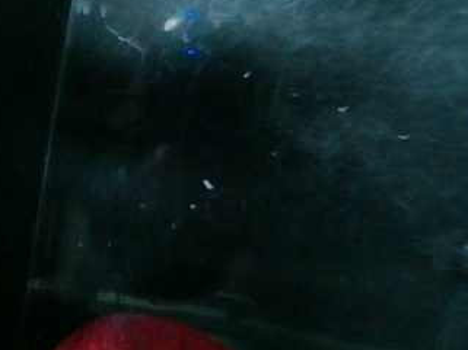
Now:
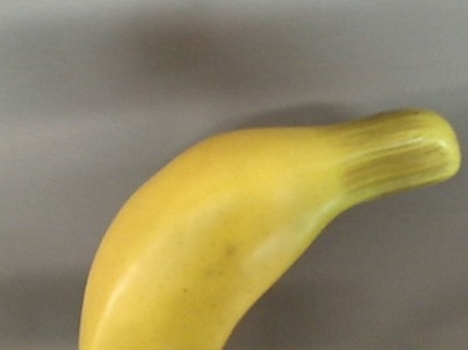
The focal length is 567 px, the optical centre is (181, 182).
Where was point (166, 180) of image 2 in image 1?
out of view
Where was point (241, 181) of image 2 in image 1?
out of view
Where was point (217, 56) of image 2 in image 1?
out of view
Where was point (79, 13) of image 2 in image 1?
out of view
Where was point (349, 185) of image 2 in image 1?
out of view
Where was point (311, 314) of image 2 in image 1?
out of view
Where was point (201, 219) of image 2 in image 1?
out of view
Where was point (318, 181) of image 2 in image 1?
out of view
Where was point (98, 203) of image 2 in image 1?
out of view
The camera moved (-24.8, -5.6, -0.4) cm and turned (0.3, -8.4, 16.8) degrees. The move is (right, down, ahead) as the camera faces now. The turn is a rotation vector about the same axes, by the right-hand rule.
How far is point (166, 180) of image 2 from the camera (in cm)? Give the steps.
Same point in image 1: out of view, so can't triangulate
Depth by eye ≈ 13.0 cm
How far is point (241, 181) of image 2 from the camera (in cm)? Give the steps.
Same point in image 1: out of view, so can't triangulate
Depth by eye ≈ 12.2 cm
